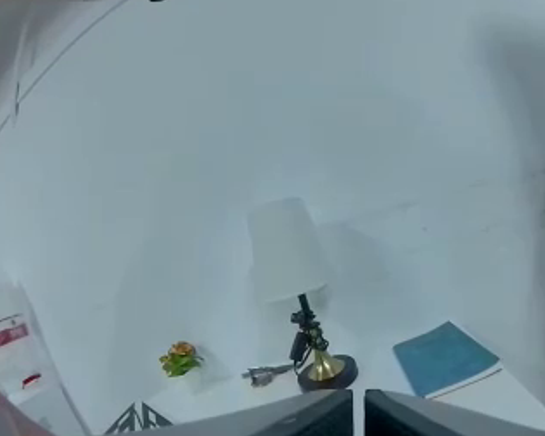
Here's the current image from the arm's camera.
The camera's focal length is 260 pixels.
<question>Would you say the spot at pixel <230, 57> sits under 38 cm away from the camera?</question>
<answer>Nope.</answer>
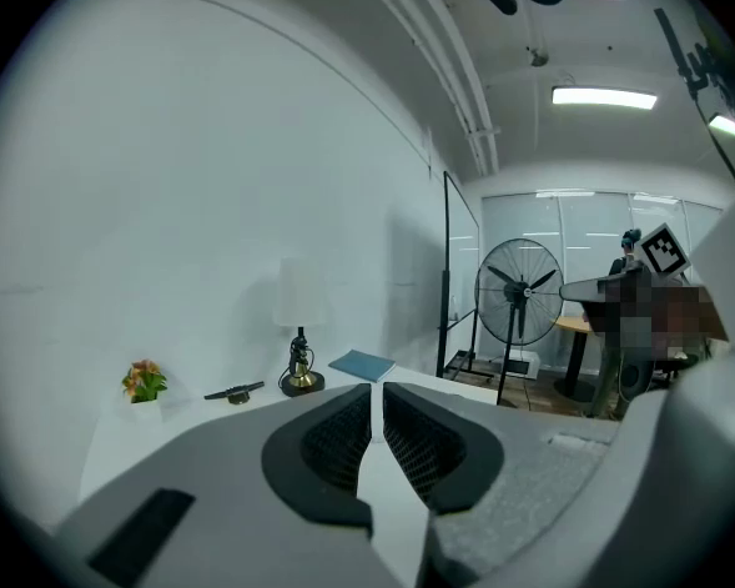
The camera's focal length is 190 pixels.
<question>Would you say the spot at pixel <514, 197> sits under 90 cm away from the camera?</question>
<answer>Nope.</answer>
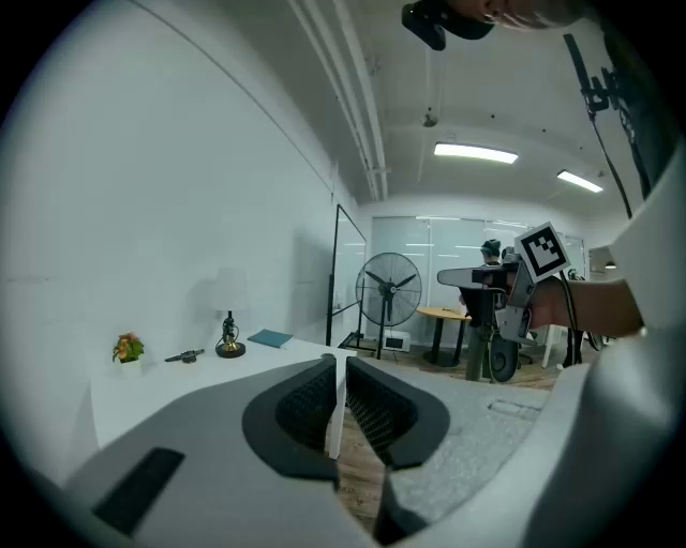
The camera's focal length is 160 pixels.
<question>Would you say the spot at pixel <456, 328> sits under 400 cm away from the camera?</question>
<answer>Yep.</answer>
